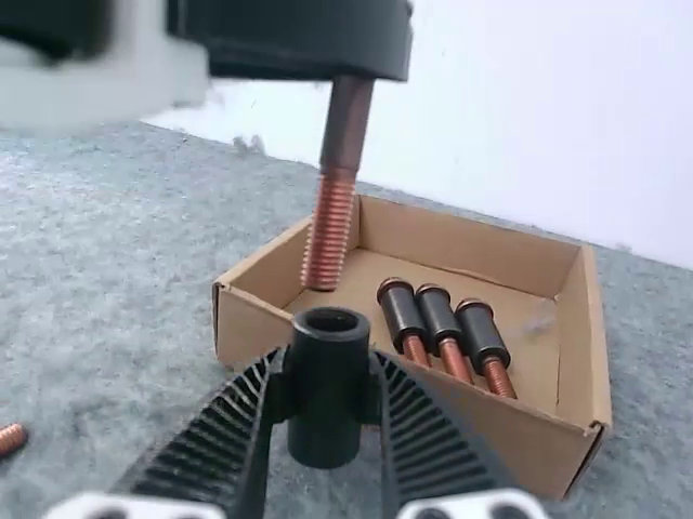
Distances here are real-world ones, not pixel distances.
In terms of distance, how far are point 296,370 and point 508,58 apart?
0.366 m

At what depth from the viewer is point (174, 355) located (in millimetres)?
221

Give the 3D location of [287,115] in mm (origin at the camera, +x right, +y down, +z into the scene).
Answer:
(-73, -152, 510)

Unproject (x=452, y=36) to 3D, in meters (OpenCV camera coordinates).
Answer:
(0.079, -0.187, 0.408)

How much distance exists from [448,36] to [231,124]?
261mm

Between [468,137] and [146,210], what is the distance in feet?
0.903

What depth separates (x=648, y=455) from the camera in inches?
8.15

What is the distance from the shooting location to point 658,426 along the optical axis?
0.735 feet

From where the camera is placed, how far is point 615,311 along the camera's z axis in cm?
31.5

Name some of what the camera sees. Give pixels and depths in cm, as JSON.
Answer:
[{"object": "upright black sleeve", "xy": [326, 406], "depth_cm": 11.2}]

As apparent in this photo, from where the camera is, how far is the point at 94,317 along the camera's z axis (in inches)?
9.28

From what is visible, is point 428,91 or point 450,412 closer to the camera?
point 450,412

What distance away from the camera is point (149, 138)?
1.769ft

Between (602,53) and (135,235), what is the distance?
360 mm

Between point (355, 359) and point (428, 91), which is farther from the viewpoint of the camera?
point (428, 91)

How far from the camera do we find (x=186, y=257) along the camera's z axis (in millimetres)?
309

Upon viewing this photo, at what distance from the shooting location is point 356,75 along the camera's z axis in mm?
93

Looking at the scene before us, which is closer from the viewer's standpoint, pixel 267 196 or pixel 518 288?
pixel 518 288
